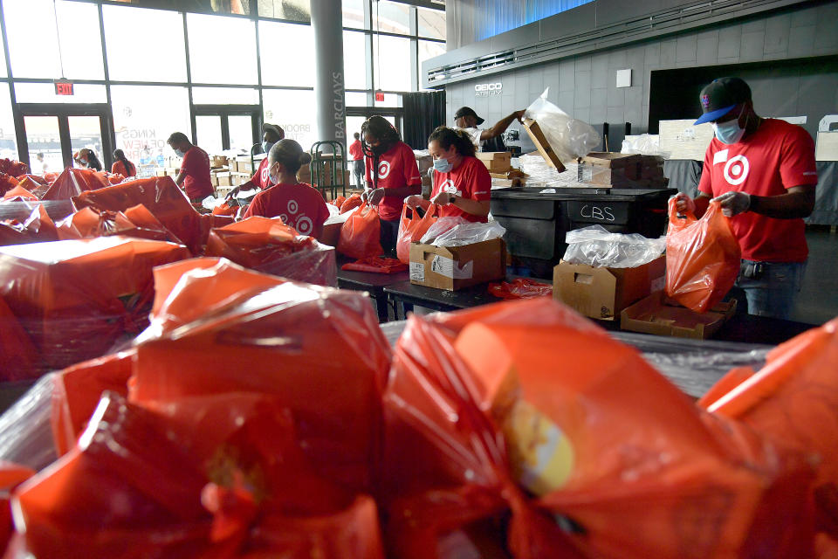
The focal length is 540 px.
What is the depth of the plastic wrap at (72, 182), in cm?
277.1
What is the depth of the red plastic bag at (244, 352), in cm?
59.3
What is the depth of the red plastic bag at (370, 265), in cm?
310.9
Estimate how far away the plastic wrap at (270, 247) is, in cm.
158.7
